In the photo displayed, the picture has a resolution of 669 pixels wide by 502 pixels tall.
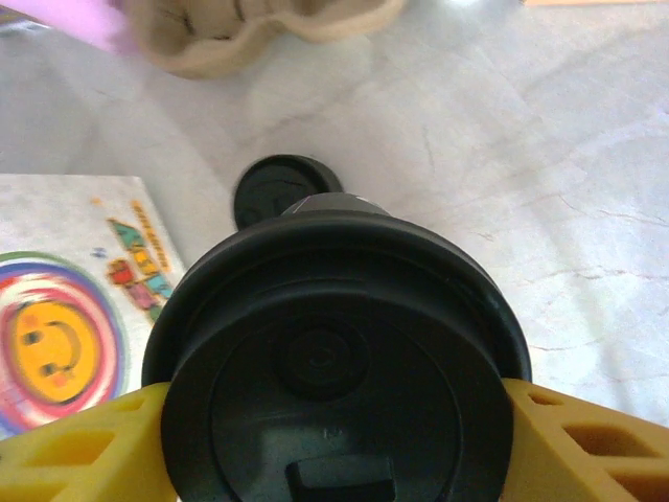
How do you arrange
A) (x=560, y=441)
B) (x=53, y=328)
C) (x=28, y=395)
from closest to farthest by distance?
(x=560, y=441) → (x=28, y=395) → (x=53, y=328)

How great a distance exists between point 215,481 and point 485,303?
0.065m

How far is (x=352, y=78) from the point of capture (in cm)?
35.9

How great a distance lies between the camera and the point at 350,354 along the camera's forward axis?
2.96 inches

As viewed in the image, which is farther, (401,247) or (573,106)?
(573,106)

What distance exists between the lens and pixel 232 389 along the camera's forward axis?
77 mm

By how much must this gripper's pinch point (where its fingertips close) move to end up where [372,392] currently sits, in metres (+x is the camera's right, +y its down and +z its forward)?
(0.007, -0.009, -0.016)

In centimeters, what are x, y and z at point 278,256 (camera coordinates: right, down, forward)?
(-1.0, 0.1, 8.2)

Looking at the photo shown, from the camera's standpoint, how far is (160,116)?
1.305 feet

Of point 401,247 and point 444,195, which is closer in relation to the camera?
point 401,247

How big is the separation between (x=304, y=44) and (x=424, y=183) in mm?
163

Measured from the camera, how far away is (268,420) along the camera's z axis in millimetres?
78

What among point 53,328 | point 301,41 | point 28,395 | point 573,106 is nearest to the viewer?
point 28,395

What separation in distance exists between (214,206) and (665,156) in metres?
0.387

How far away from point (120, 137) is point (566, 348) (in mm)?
465

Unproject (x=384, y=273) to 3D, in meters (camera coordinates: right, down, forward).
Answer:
(0.010, 0.004, 0.077)

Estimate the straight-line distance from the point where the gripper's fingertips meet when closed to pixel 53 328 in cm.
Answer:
24.0

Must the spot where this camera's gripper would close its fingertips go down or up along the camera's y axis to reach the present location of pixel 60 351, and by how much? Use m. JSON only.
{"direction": "down", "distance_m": 0.027}

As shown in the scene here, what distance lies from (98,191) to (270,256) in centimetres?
31.1

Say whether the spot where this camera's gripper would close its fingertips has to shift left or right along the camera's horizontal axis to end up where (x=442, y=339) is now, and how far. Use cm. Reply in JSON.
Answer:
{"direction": "right", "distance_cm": 1.8}

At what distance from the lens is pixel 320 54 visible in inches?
14.22

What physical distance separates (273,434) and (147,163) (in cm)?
39.0

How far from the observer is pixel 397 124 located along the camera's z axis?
0.358 metres

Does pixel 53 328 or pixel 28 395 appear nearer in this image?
pixel 28 395

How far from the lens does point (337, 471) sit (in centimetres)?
8.1

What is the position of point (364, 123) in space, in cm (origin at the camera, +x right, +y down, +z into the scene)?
(3.1, -11.4, 36.3)

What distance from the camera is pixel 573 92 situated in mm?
328
